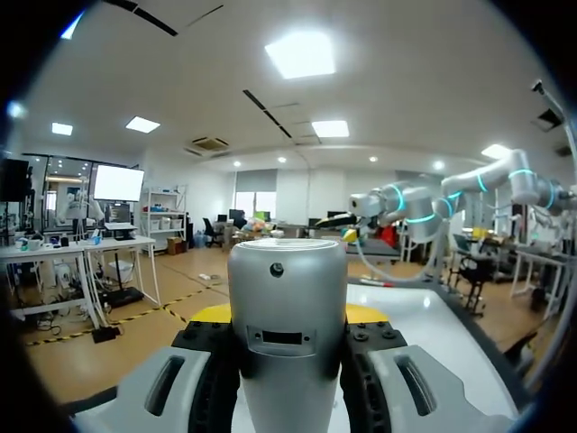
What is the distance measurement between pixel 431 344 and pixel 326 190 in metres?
5.156

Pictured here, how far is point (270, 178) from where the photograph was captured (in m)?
5.706

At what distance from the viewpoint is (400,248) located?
4.231 meters

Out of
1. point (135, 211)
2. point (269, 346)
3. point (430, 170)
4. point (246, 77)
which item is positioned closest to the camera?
point (269, 346)

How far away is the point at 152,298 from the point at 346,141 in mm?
4267

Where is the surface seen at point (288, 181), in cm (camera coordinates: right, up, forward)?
(-11.5, 121.8, 555.2)

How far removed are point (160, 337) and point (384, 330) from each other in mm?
1768

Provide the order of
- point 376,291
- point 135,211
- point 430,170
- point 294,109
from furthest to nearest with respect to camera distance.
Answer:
1. point 430,170
2. point 135,211
3. point 294,109
4. point 376,291

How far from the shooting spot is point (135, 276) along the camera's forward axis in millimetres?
2109

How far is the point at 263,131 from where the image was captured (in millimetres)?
3359

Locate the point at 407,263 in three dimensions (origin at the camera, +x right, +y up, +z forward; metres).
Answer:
(2.786, -0.988, 3.957)

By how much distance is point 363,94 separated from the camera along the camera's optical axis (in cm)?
194.3

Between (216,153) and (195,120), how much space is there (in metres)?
1.976

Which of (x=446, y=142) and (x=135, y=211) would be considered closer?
(x=446, y=142)

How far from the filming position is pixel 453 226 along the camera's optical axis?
12.470ft

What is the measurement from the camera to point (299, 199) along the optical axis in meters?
5.480

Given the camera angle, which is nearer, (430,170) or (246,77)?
(246,77)

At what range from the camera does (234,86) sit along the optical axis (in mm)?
1870

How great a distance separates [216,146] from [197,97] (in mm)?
2097

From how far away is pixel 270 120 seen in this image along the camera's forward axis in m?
2.894

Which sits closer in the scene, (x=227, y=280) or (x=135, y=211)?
(x=227, y=280)

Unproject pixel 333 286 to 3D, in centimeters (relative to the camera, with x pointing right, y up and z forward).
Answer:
(1.7, -2.7, 7.8)

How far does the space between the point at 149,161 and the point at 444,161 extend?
23.935 feet
